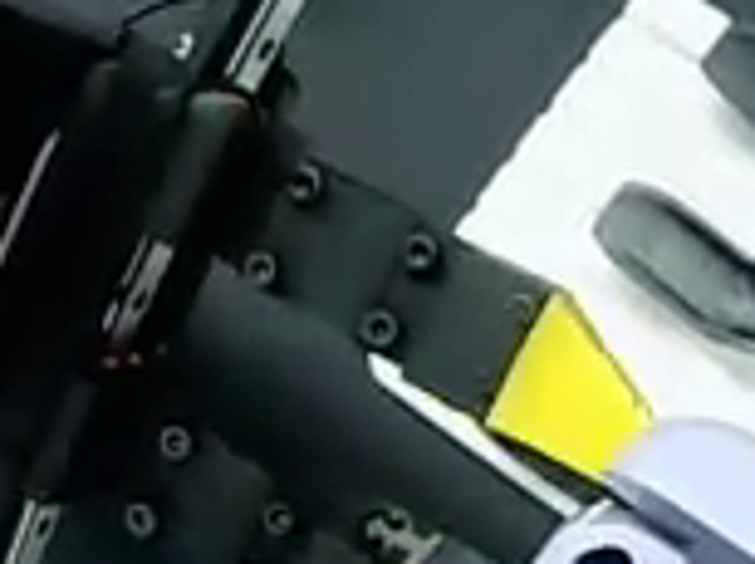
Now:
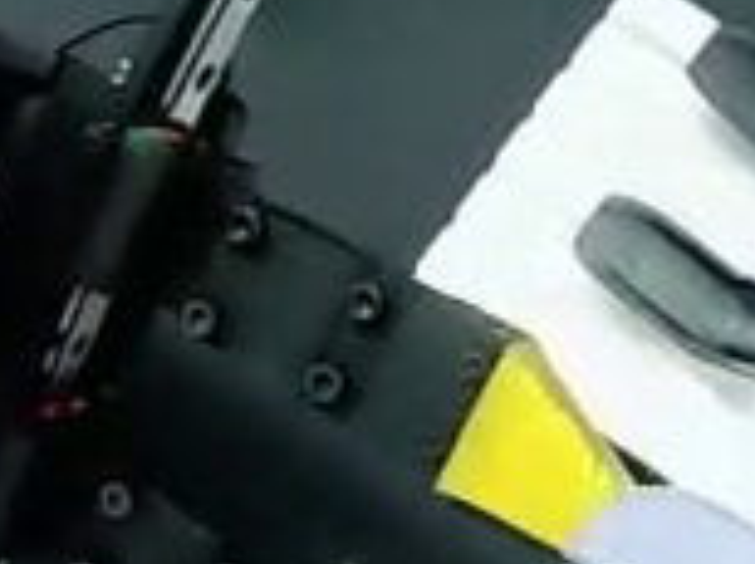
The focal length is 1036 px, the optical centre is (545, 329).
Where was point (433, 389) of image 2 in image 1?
[483, 333]
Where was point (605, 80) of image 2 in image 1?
[621, 75]
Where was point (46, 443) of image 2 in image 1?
[109, 388]
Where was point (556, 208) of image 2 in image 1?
[575, 195]
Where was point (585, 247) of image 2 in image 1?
[604, 233]
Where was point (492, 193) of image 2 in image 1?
[513, 181]
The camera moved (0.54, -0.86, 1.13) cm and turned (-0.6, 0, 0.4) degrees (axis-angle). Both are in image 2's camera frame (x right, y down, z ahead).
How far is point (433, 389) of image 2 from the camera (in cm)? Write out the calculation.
Match in image 1: (483, 333)
Lens distortion: small
Corrected for the turn = (483, 333) rotated by (0.6, 0, -0.4) degrees = (483, 323)
Parallax in y = 323 − 389 = -66 px
Pixels from centre = 323 − 329 = -6 px
Depth = (focal length × move down − pixels from centre × move ahead) ÷ parallax = (1036 × (-0.86) − (-6) × 1.13) ÷ (-66) = (-890.96 − (-6.78)) ÷ (-66) = -884.18 ÷ (-66) = 13.4 cm
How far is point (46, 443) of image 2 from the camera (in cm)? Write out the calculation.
Match in image 1: (109, 388)
Lens distortion: too large to triangulate
Depth by eye ≈ 13.9 cm
